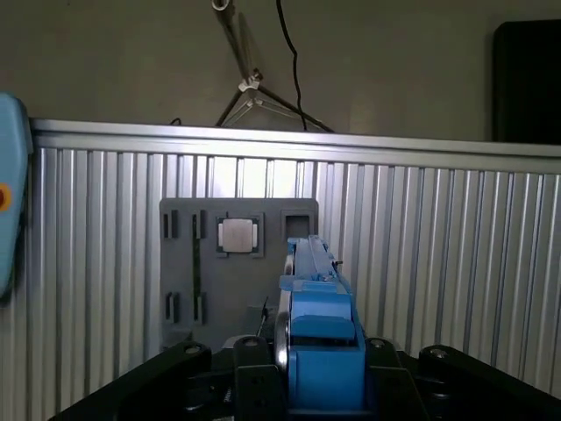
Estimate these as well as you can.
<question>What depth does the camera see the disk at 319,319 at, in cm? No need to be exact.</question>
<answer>Looks like 11 cm.</answer>
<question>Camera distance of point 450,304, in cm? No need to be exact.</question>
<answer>It's 46 cm away.</answer>
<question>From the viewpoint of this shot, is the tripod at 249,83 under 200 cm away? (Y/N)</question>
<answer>Y</answer>
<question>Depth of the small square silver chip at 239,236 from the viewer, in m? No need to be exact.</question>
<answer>About 0.43 m.</answer>
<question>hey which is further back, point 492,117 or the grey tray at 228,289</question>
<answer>Point 492,117 is deeper.</answer>
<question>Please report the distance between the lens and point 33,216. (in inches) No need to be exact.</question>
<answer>Its depth is about 18 in.</answer>
